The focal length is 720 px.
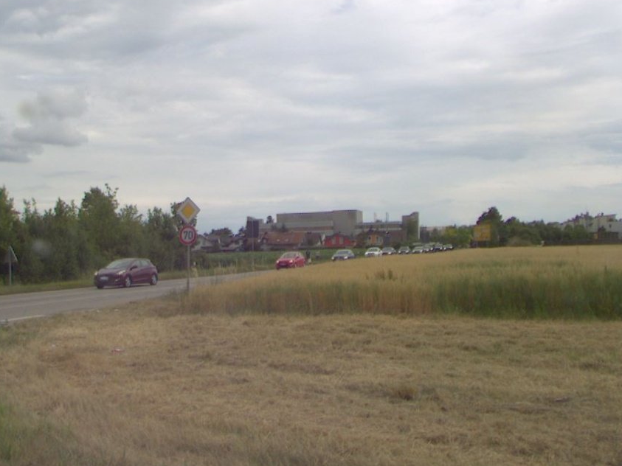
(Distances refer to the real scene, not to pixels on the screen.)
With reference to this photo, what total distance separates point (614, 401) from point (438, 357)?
3319 mm

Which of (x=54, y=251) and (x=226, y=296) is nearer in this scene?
(x=226, y=296)

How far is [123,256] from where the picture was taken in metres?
57.3

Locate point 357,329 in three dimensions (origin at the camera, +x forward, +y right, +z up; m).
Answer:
(13.98, 0.84, -1.76)

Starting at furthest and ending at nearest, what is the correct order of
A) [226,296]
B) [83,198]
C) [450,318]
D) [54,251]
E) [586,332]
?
[83,198], [54,251], [226,296], [450,318], [586,332]

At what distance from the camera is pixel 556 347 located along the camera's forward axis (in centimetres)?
1222

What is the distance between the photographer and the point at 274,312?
17.4 metres

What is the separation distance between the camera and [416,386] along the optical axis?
836cm

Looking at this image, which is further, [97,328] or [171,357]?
[97,328]

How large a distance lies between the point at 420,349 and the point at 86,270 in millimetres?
43718

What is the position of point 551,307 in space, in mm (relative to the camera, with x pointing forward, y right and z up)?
(16800, 5194, -1593)

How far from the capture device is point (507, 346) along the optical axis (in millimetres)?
12079

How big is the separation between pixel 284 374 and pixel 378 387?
146 cm

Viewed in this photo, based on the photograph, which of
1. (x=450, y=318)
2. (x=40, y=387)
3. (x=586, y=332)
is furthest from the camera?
(x=450, y=318)

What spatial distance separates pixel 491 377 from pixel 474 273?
11713 mm

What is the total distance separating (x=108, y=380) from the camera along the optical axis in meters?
8.69

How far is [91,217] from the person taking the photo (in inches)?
2228

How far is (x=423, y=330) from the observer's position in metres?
14.0

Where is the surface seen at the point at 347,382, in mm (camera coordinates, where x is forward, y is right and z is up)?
(8947, 415, -1757)

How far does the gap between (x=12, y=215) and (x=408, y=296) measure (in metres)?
37.1

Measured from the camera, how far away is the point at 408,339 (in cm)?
1302

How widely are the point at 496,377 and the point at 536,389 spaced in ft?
2.48

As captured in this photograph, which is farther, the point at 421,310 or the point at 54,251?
the point at 54,251
